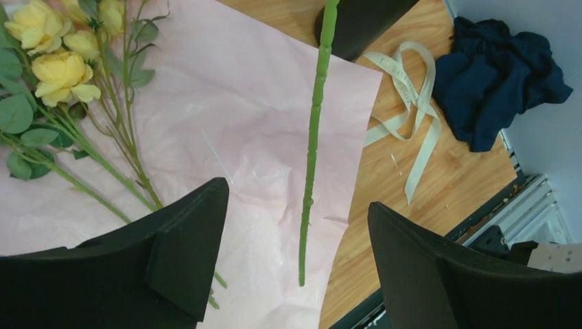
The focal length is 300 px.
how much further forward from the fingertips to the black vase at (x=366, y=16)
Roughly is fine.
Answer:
It's 332 millimeters.
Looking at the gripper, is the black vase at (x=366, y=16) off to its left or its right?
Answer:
Right, no doubt.
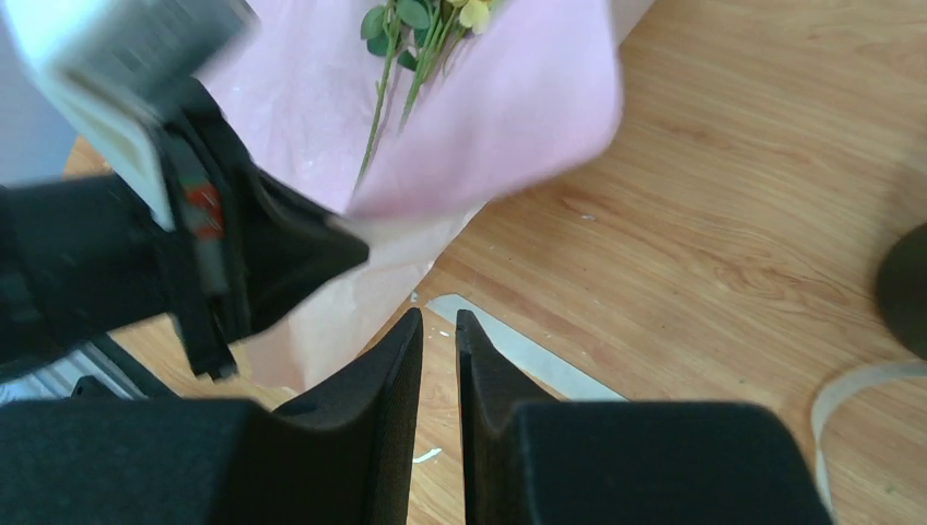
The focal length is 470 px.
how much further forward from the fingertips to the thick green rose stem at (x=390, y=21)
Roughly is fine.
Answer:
It's 339 millimeters.
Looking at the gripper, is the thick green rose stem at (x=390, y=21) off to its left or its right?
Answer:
Left, no doubt.
